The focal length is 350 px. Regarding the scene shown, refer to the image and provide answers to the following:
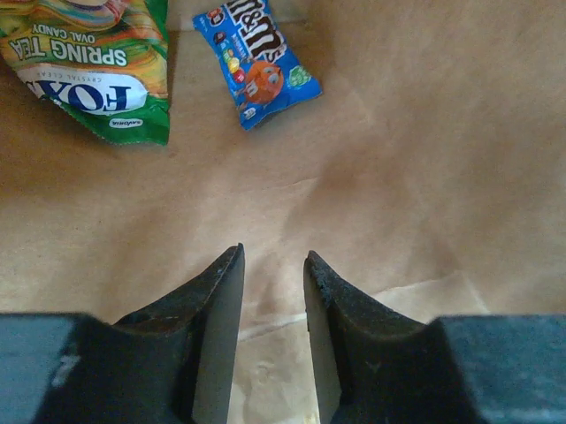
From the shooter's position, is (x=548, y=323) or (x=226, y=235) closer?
(x=548, y=323)

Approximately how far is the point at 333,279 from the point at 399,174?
185mm

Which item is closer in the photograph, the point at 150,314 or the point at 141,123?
the point at 150,314

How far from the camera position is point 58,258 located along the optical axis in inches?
8.92

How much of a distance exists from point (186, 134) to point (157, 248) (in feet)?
0.293

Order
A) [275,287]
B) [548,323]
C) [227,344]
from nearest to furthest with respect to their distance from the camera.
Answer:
[548,323]
[227,344]
[275,287]

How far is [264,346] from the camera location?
0.753 ft

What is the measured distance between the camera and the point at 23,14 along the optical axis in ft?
0.721

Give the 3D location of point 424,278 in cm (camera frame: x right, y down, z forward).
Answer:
(10.8, 4.7, 25.2)

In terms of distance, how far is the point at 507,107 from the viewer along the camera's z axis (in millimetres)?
168

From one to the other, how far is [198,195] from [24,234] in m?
0.117

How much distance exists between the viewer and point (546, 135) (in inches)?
6.04

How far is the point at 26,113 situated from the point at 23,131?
0.58 inches

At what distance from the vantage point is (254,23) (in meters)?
0.258

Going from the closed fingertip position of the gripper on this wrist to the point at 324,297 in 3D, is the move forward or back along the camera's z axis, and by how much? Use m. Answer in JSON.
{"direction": "back", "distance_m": 0.056}

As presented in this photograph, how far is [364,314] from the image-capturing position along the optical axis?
0.080 m

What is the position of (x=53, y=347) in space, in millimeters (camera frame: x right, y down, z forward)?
(-21, 12, 32)

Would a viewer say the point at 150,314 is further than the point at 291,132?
No

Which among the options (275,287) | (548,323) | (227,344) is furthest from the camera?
(275,287)

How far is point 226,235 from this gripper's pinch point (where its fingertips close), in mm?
102

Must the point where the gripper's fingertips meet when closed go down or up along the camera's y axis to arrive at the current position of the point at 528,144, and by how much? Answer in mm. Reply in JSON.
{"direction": "up", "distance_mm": 52}

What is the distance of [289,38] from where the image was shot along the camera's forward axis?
0.300m

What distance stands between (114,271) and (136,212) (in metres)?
0.042

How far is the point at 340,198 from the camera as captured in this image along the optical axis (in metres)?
0.265

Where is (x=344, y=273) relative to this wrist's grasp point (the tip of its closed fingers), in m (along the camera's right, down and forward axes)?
(0.050, 0.023, 0.099)

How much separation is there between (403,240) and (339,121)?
0.353ft

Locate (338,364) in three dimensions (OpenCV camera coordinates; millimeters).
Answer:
(11, 28, 64)
